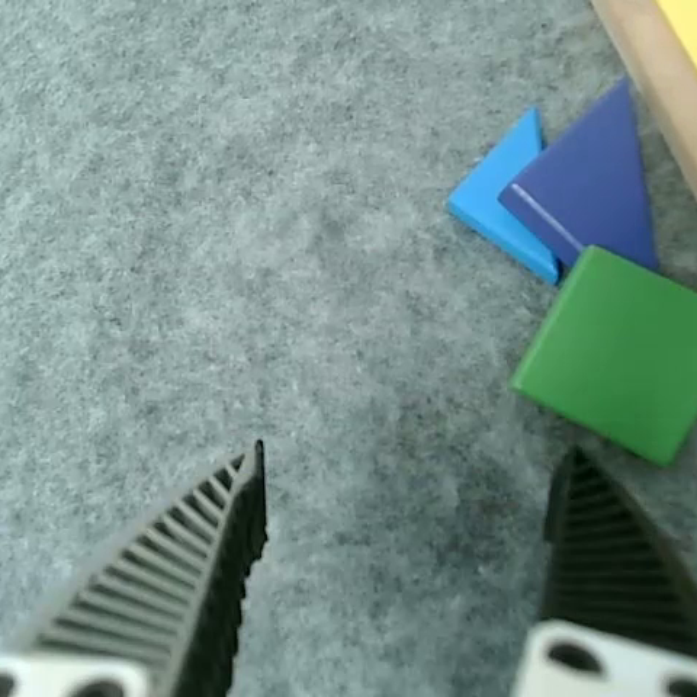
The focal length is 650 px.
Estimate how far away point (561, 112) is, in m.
0.157
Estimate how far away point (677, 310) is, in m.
0.121
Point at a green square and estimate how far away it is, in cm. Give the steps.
Position in the image: (628, 356)
Edges: (590, 428), (667, 280)
Apparent size = sqrt((667 - 590)^2 + (428 - 280)^2) = 167 px
Actual size ≈ 3.1 cm
Distance from the camera = focal length * actual size / apparent size = 650 * 3.1 / 167 = 12.1 cm
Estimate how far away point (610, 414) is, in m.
0.121
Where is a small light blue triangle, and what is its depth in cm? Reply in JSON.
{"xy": [472, 202], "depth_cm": 14.8}
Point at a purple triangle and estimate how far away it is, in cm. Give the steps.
Position in the image: (580, 195)
Edges: (499, 196), (641, 174)
Apparent size = sqrt((641 - 499)^2 + (196 - 174)^2) = 144 px
Actual size ≈ 3.0 cm
Distance from the camera = focal length * actual size / apparent size = 650 * 3.0 / 144 = 13.5 cm
